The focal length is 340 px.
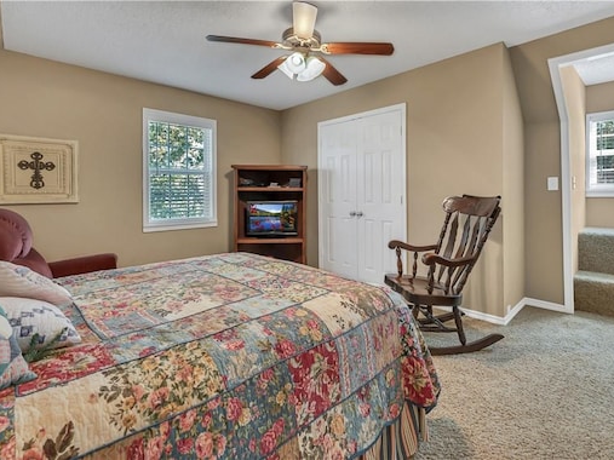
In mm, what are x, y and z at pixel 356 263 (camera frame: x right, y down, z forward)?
(613, 406, 4190)

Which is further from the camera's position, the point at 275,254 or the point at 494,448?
the point at 275,254

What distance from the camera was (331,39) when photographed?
2.80 m

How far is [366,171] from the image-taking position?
3999mm

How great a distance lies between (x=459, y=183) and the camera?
10.5 feet

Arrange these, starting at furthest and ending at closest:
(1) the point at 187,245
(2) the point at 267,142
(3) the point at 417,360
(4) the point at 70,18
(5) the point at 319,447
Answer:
(2) the point at 267,142
(1) the point at 187,245
(4) the point at 70,18
(3) the point at 417,360
(5) the point at 319,447

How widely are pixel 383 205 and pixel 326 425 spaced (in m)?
2.97

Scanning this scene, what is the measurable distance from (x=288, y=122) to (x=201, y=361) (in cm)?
445

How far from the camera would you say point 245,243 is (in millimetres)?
4362

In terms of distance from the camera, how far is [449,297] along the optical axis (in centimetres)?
237

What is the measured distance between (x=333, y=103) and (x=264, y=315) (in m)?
3.68

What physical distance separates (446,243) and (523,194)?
3.33 feet

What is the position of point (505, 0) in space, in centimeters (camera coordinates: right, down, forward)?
(134, -154, 227)

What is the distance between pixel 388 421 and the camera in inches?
52.6

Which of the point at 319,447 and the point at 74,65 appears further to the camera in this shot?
the point at 74,65

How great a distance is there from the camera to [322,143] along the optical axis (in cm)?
451

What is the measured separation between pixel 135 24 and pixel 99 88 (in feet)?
3.91

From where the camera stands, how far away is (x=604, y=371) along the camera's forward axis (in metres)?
2.17

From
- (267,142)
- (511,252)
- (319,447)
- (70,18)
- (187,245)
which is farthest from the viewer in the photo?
(267,142)

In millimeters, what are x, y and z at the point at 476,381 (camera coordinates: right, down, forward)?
(1049, 938, 2092)

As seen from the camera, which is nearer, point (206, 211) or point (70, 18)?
point (70, 18)

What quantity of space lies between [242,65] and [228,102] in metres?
1.15

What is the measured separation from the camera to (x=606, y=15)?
8.02 ft
